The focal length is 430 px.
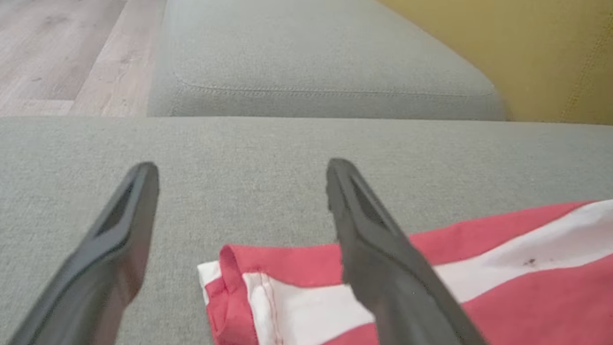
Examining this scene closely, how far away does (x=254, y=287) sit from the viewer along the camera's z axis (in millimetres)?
228

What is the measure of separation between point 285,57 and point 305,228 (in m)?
0.416

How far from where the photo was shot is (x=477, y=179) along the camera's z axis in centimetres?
39.1

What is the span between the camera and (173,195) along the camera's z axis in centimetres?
31.6

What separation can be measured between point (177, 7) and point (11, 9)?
1.445 metres

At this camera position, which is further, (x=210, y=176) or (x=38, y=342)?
(x=210, y=176)

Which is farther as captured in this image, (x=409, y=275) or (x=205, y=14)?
(x=205, y=14)

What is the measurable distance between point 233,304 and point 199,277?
0.041 meters

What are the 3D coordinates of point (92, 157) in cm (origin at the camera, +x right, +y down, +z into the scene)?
(-18.2, -1.2, 34.7)

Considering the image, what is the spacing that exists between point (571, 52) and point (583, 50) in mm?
15

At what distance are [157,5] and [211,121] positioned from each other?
6.498 feet

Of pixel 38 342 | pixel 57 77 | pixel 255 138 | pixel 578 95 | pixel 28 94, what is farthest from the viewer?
pixel 57 77

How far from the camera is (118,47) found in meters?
1.549

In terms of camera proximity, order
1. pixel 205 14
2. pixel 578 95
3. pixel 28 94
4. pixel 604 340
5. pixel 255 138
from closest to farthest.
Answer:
1. pixel 604 340
2. pixel 255 138
3. pixel 578 95
4. pixel 205 14
5. pixel 28 94

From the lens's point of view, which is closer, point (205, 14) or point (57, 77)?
point (205, 14)

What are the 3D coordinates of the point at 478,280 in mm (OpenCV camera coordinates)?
(91, 58, 252)

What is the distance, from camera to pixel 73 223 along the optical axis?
277 millimetres

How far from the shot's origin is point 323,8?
34.79 inches

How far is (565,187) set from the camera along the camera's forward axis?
398 mm

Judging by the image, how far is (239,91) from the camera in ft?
1.969

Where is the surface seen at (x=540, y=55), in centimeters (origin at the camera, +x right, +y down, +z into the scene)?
(36.4, -18.5, 71.8)

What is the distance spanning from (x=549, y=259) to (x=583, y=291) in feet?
0.094

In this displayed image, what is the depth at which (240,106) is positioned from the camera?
59.9 centimetres
